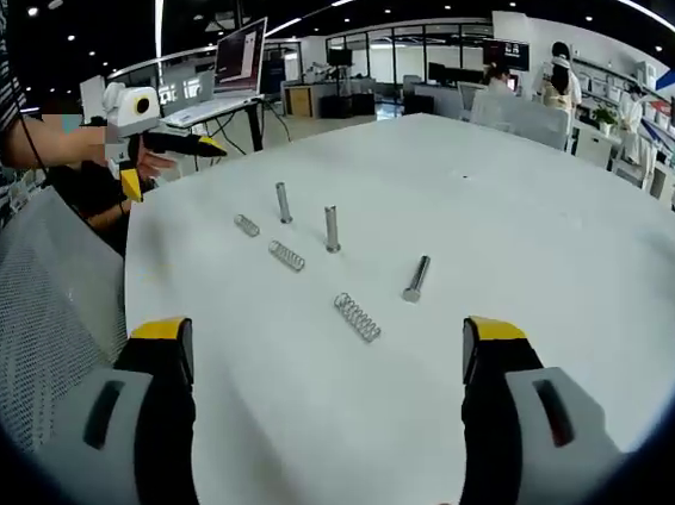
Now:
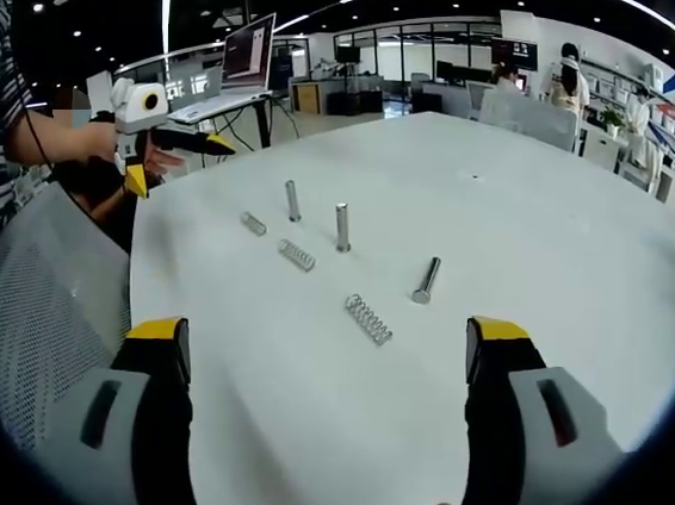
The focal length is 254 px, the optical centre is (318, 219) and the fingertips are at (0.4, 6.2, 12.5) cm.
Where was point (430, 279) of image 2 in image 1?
[420, 278]
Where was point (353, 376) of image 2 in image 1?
[344, 373]
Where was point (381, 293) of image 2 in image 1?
[371, 292]
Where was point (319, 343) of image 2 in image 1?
[309, 341]
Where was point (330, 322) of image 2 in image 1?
[322, 322]
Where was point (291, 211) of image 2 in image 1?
[282, 213]
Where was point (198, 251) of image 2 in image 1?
[192, 254]
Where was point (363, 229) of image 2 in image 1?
[352, 229]
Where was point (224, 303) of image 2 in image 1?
[218, 304]
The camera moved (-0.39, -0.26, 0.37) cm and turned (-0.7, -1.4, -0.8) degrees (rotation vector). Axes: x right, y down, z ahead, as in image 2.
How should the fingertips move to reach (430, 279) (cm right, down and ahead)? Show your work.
In image 1: (420, 278)
Lens distortion: small
Corrected for the turn = (420, 278) rotated by (0.7, 1.4, 0.8) degrees = (426, 277)
Shift in x = 426 - 430 = -4 px, too small to triangulate
Estimated depth ≈ 23.6 cm
Right of the camera ≈ 11.4 cm
Down from the camera ≈ 6.1 cm
From the fingertips = (right, down, depth) - fingertips = (11.4, 6.1, 23.6) - (0.4, 6.2, 12.5) = (11.0, -0.1, 11.1) cm
Is that point where the fingertips would close? no
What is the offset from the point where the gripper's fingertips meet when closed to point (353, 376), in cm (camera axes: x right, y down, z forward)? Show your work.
In image 1: (344, 373)
Lens distortion: too large to triangulate
Estimated depth ≈ 16.6 cm
Right of the camera ≈ 2.7 cm
Down from the camera ≈ 12.1 cm
From the fingertips = (right, down, depth) - fingertips = (2.7, 12.1, 16.6) - (0.4, 6.2, 12.5) = (2.3, 5.9, 4.1) cm
Is that point where the fingertips would close? no
